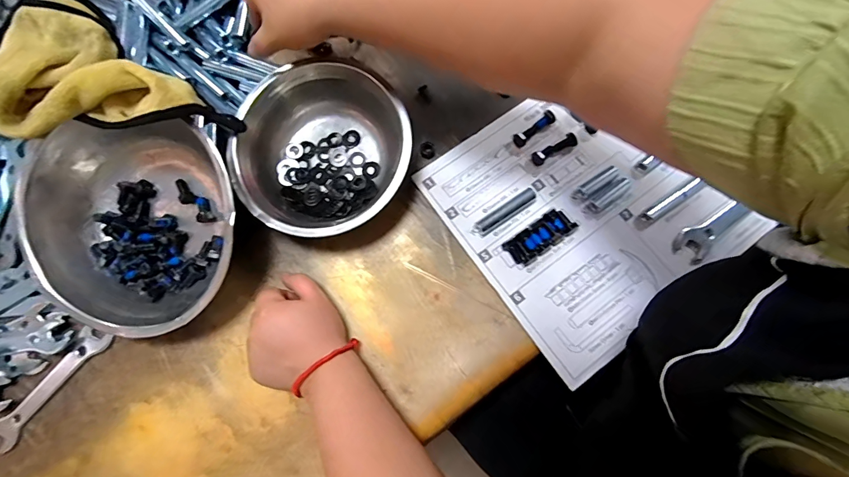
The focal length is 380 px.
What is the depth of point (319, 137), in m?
0.37
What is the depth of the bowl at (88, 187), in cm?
39.4
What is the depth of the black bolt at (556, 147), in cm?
43.4
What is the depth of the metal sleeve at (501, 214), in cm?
42.1
